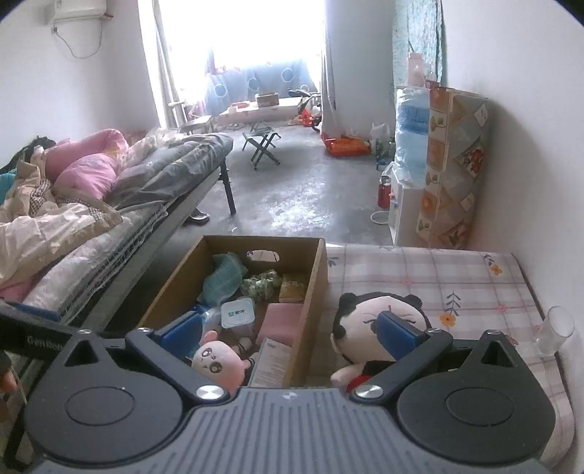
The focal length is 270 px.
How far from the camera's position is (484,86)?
1.976ft

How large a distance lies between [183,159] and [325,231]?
2.647 ft

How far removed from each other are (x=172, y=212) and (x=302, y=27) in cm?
334.1

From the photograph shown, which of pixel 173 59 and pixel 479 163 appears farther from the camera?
pixel 173 59

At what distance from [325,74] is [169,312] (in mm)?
2477

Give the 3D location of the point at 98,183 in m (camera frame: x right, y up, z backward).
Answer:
(-0.751, 0.259, -0.859)

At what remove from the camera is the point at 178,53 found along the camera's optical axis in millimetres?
2727

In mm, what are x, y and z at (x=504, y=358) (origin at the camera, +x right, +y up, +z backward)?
(70, -36, -63)

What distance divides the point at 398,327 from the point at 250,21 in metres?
4.082

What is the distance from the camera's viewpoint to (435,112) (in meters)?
0.656

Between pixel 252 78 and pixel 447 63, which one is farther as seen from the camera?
pixel 252 78

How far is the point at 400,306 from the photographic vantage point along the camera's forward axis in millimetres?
383

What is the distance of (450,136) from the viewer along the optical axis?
0.636m

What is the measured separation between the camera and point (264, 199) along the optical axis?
1816 millimetres

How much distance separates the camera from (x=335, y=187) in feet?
6.041

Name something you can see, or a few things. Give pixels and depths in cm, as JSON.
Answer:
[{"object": "checked mattress", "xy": [475, 277], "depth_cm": 51.7}]

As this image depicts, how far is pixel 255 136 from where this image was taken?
2161mm

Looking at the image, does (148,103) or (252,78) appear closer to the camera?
(148,103)
